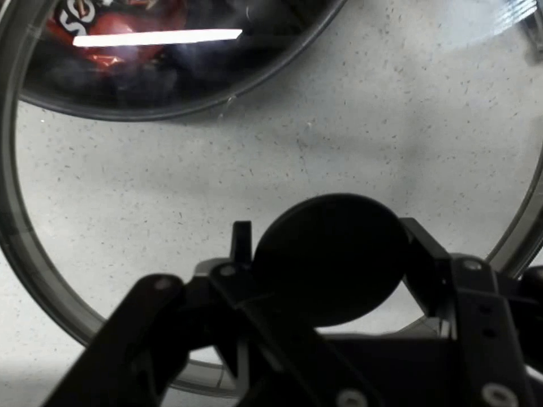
the spot at (159, 293) distance from viewpoint (mm): 110
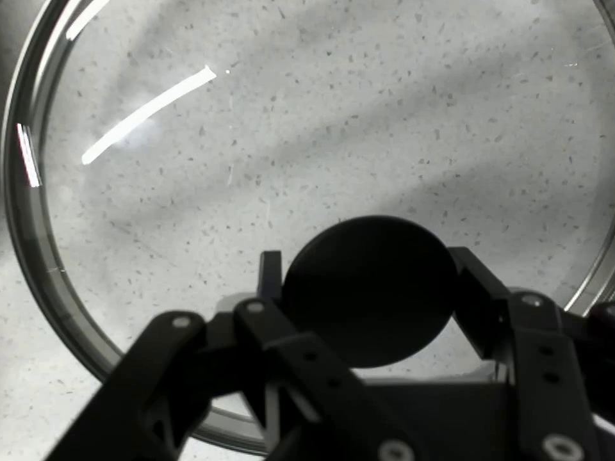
the spot at (373, 317) distance from viewpoint (mm): 153
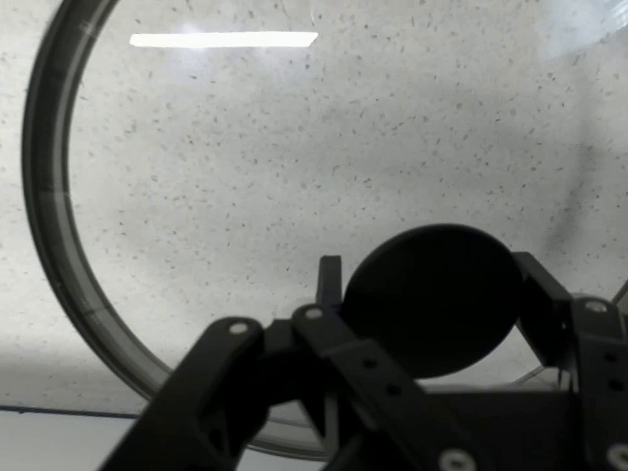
the spot at (27, 437) distance from viewpoint (mm): 378
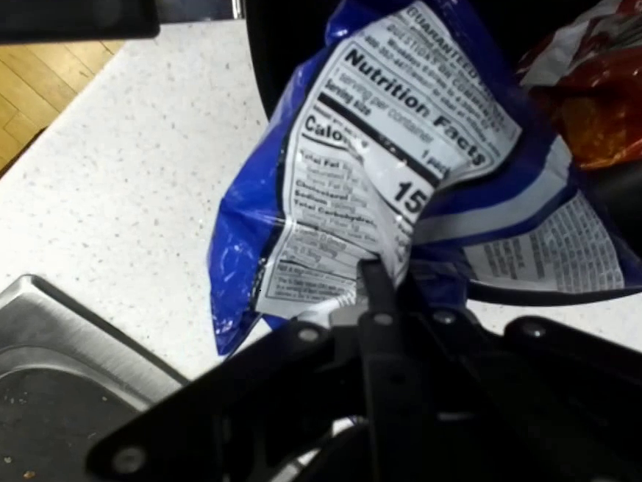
the spot at (585, 111) distance from viewpoint (mm): 254
